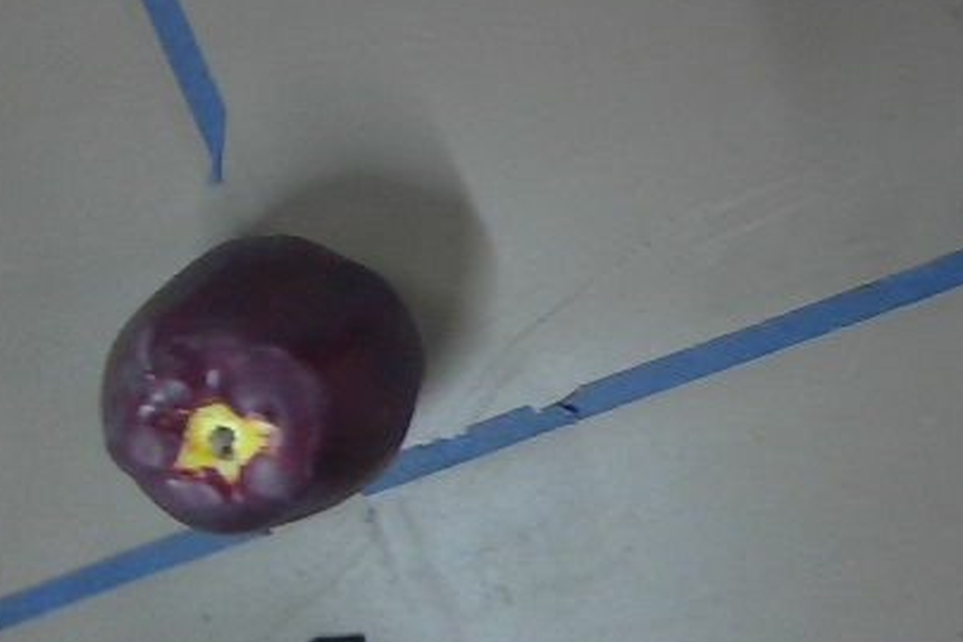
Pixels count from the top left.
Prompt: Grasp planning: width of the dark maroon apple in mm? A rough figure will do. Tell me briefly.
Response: About 79mm, judging by the image.

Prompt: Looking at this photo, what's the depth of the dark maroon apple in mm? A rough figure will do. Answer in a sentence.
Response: The dark maroon apple sits about 255mm away.

